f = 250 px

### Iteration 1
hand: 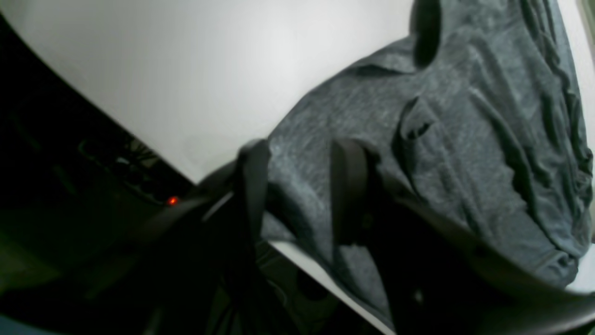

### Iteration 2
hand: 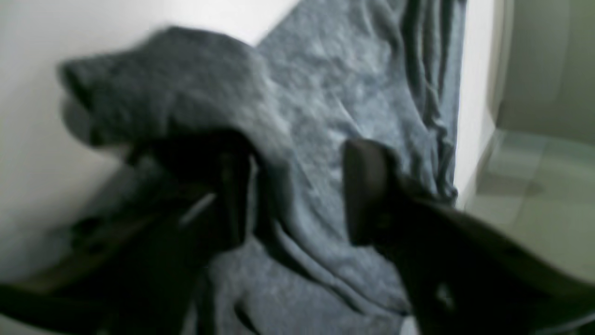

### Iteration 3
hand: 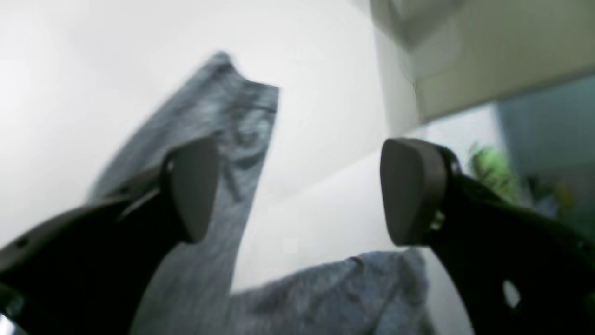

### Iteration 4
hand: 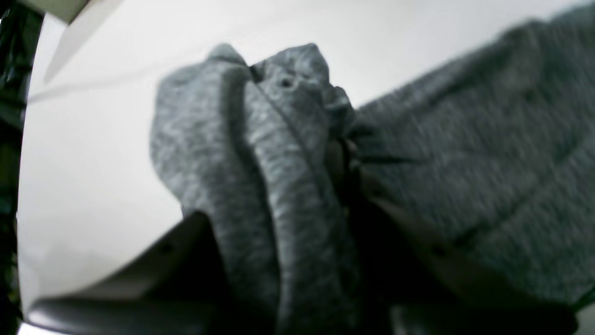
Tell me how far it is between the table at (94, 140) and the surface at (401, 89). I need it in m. 0.456
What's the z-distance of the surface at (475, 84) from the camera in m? 0.150
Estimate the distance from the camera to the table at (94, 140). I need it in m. 0.396
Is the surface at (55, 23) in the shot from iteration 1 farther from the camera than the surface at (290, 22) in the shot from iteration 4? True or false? False.
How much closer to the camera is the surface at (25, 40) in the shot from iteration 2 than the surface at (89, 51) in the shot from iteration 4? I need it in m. 0.413
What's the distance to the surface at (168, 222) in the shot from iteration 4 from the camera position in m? 0.263
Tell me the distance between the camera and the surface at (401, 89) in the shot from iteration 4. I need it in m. 0.171
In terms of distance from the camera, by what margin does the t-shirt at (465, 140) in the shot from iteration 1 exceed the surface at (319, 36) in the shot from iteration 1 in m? 0.087
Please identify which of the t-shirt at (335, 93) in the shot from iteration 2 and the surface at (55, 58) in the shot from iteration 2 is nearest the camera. surface at (55, 58) in the shot from iteration 2
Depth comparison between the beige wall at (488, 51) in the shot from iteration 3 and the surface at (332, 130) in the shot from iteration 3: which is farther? beige wall at (488, 51) in the shot from iteration 3
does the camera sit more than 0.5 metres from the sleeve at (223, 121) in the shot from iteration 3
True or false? False.
